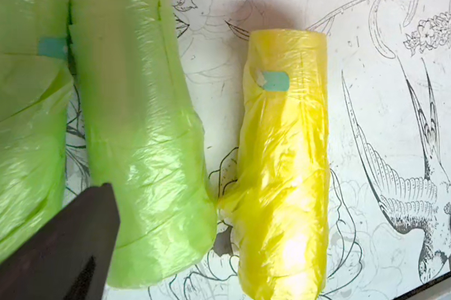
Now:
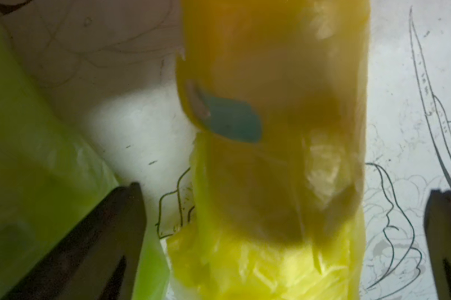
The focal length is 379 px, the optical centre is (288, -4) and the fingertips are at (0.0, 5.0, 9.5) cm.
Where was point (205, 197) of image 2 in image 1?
[259, 125]
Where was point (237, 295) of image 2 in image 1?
[270, 185]
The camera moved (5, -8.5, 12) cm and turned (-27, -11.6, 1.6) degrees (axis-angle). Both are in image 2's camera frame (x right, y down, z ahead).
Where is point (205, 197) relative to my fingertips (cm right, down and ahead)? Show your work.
Same point in image 1: (259, 125)
Lens distortion: small
Without the rotation = (259, 125) rotated by (27, 11.6, -1.6) degrees = (338, -59)
Shift in y = -59 - 197 = -256 px
Pixels from centre = -59 - (-4) = -55 px
Depth = (focal length * move down - pixels from centre * move ahead) / shift = (379 * (-8.5) - (-55) * 12) / (-256) = (-3221.5 - (-660)) / (-256) = -2561.5 / (-256) = 10.0 cm
Right of the camera: about -2.2 cm
Down from the camera: about 5.0 cm
Offset = (right, down, depth) - fingertips = (-2.2, 5.0, 10.0) - (0.0, 5.0, 9.5) = (-2.2, 0.0, 0.5) cm
Would the fingertips close on that exact spot? maybe
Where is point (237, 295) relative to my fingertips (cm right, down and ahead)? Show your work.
Same point in image 1: (270, 185)
Lens distortion: small
Without the rotation = (270, 185) rotated by (27, 11.6, -1.6) degrees = (349, -7)
Shift in y = -7 - 295 = -302 px
Pixels from centre = -7 - (-4) = -3 px
Depth = (focal length * move down - pixels from centre * move ahead) / shift = (379 * (-8.5) - (-3) * 12) / (-302) = (-3221.5 - (-36)) / (-302) = -3185.5 / (-302) = 10.5 cm
Right of the camera: about -1.4 cm
Down from the camera: about 7.8 cm
Offset = (right, down, depth) - fingertips = (-1.4, 7.8, 10.5) - (0.0, 5.0, 9.5) = (-1.4, 2.8, 1.0) cm
Would the fingertips close on that exact spot? no
